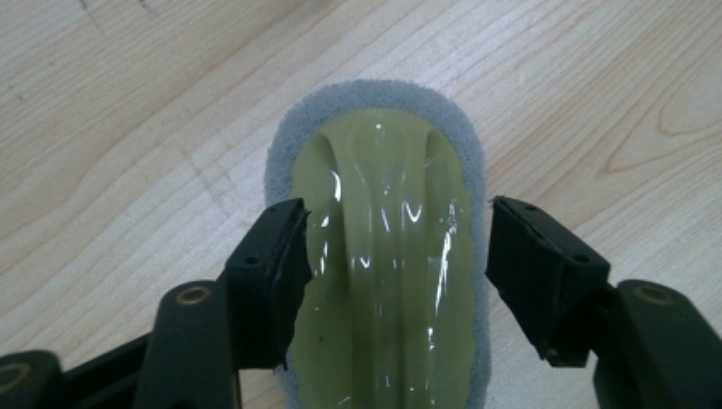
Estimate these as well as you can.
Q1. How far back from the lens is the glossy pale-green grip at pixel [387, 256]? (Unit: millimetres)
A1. 89 millimetres.

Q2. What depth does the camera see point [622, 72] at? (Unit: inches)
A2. 6.1 inches.

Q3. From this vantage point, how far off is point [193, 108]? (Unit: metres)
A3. 0.153 metres.

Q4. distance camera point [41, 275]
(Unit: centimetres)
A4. 15.0 centimetres.

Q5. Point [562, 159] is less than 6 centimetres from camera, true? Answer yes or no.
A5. No.

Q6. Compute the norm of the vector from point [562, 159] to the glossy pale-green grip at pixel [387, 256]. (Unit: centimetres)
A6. 10.7 centimetres.

